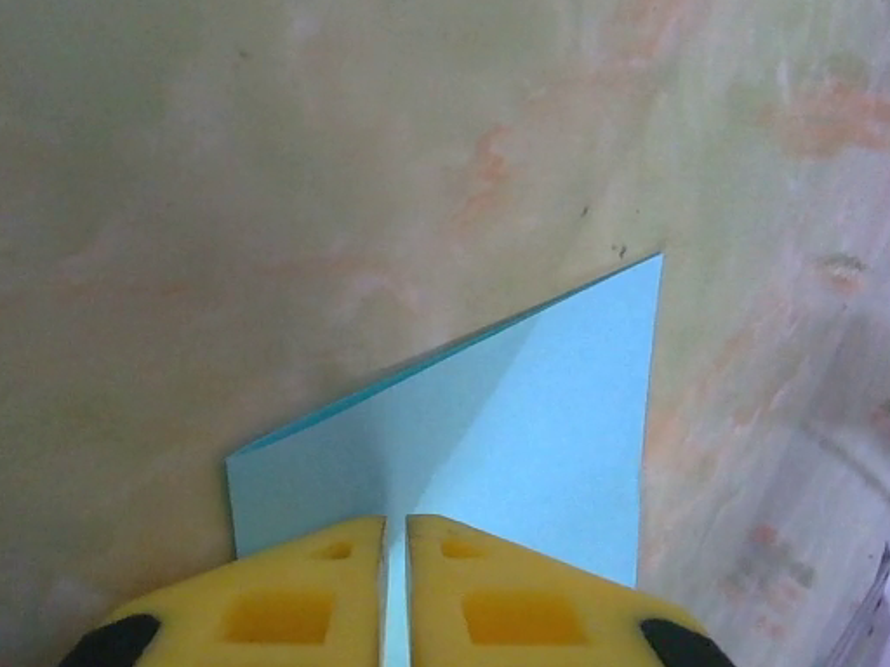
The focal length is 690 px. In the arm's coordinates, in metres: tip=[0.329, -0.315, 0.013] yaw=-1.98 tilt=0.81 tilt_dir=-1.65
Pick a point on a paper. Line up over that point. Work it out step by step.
Paper: at (510, 435)
Going straight down, the gripper lands at: (393, 503)
Offset right in the image ≈ 0.027 m
Offset up in the image ≈ 0.002 m
Image right, in the arm's axes = (cos(yaw), sin(yaw)) = (cos(-1.98), sin(-1.98)) = (-0.398, -0.917)
Image up, in the arm's axes = (-sin(yaw), cos(yaw)) = (0.917, -0.398)
Move = offset right * image right + offset up * image up = 0.027 * (-0.398, -0.917) + 0.002 * (0.917, -0.398) = (-0.009, -0.026) m
Target = tip + move = (0.329, -0.315) + (-0.009, -0.026) = (0.320, -0.341) m
Length of the move = sqrt((-0.009)^2 + (-0.026)^2) = 0.028 m
Lined up before moving (within 0.02 m)? 0.028 >= 0.02, so no
